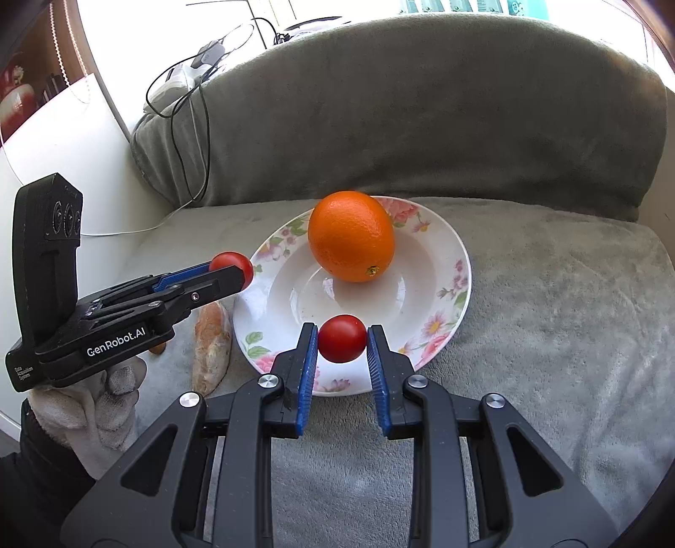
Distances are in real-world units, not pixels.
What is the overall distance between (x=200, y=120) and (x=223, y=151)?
62 millimetres

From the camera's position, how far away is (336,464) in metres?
0.124

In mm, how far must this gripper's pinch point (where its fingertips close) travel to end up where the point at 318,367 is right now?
39

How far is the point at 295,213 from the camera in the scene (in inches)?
11.94

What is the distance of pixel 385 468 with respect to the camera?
4.54 inches

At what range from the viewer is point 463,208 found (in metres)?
0.234

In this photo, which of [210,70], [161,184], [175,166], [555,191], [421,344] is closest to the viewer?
[421,344]

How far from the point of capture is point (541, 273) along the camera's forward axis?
163mm

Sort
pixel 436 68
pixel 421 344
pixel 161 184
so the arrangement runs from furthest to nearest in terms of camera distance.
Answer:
pixel 161 184, pixel 436 68, pixel 421 344

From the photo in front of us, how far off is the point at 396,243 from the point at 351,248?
5.7 centimetres

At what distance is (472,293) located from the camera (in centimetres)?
17.6

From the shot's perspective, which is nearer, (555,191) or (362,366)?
(362,366)

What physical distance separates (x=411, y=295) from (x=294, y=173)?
22.9 centimetres

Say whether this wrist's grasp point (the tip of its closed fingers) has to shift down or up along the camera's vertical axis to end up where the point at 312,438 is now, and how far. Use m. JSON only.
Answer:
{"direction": "down", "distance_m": 0.073}

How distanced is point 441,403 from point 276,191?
1.146 ft

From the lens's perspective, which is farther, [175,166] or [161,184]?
[161,184]

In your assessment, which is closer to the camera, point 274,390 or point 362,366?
point 274,390

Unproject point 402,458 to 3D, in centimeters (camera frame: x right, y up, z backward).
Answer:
(3.7, -11.1, -11.7)

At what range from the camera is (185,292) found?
0.419 ft

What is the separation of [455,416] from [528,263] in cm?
17.3

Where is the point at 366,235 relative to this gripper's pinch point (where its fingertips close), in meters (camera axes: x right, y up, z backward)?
(0.017, 0.056, -0.040)

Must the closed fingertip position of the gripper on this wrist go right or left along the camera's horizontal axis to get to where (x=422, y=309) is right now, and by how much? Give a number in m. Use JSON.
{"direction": "right", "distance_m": 0.055}

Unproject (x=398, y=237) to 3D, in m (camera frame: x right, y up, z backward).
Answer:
(0.050, 0.024, -0.214)

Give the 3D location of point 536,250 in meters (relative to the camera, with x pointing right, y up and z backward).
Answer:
(0.171, 0.014, -0.177)

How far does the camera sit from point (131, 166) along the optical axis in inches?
14.74

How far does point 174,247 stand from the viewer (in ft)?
1.156

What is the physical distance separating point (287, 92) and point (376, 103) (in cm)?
9.7
